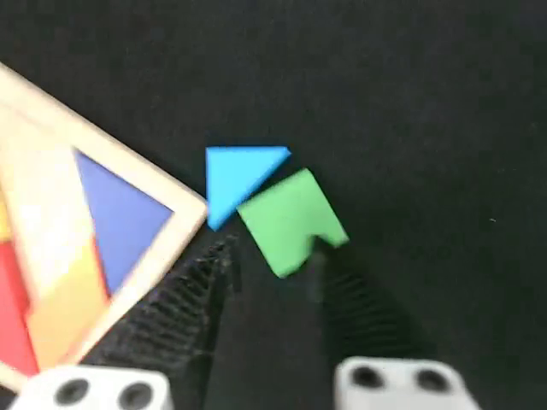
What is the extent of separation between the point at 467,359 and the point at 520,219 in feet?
0.249

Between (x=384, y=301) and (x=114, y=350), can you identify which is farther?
(x=384, y=301)

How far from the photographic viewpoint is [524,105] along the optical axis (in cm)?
17.6

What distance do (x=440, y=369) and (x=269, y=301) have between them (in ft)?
0.378

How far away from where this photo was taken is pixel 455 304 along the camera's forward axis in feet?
0.632

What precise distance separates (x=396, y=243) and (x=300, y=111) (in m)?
0.077

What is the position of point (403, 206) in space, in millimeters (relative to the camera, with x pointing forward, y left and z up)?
(182, -63, -3)

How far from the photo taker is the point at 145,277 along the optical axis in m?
0.175

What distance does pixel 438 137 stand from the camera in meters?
0.176

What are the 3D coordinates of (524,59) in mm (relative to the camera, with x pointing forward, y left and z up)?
(172, -113, 62)

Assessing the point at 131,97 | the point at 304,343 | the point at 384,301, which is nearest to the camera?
the point at 384,301

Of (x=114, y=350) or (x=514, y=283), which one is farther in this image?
(x=514, y=283)

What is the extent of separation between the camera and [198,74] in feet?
0.539

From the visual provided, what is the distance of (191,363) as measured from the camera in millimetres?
78

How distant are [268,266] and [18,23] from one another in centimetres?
14.7

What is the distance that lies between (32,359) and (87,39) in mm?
142

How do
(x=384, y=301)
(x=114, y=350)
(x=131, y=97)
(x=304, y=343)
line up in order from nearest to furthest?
(x=114, y=350) → (x=384, y=301) → (x=131, y=97) → (x=304, y=343)

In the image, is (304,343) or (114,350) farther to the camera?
(304,343)

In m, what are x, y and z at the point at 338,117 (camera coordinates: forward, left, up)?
(0.172, -0.031, 0.036)

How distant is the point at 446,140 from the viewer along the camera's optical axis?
17.7 cm

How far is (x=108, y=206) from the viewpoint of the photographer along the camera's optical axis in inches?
6.59

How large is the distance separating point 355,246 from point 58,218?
0.440 ft

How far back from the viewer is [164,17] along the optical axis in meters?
0.160
